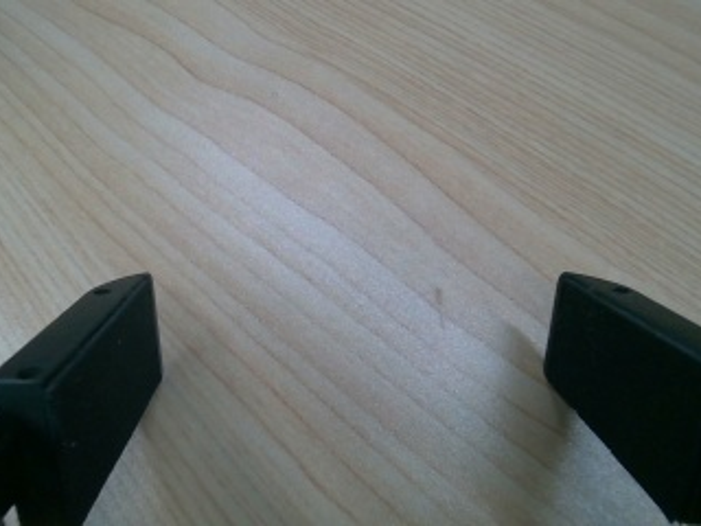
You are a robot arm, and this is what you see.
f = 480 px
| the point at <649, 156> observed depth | 13.9 centimetres |
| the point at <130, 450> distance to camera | 9.1 centimetres |
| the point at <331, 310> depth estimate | 10.9 centimetres |
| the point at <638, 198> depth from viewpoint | 13.1 centimetres |
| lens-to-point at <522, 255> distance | 12.0 centimetres |
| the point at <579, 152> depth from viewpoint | 13.8 centimetres |
